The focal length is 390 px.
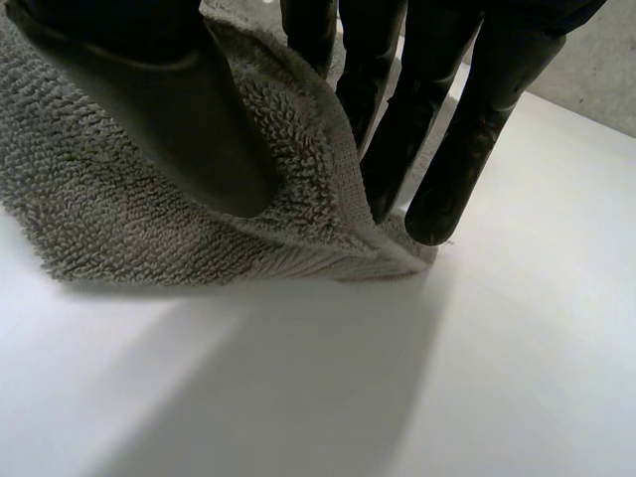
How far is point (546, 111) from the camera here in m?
0.55

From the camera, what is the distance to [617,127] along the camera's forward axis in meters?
0.58

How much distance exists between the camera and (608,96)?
0.57 metres

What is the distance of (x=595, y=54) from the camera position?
0.55 metres

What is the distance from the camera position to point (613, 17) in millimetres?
528

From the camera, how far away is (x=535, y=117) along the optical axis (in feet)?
1.73

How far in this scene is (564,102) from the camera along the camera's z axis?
0.60m
